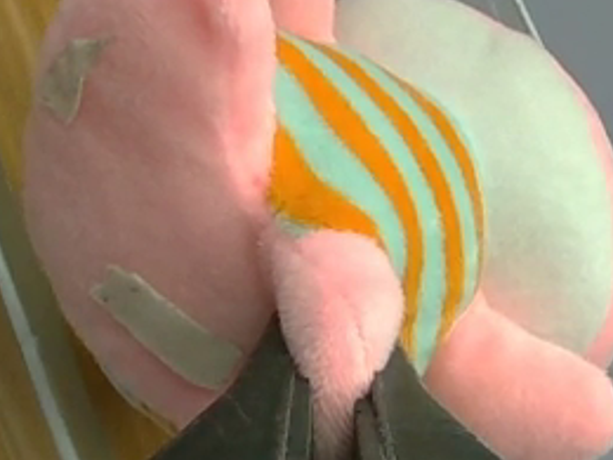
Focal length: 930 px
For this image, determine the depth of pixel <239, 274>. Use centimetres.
The camera is 12.9 cm from pixel <239, 274>.

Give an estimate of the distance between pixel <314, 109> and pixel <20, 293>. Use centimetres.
About 9.8 cm.

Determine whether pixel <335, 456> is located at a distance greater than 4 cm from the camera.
Yes.

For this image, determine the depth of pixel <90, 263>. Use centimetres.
Close to 13.6 cm.

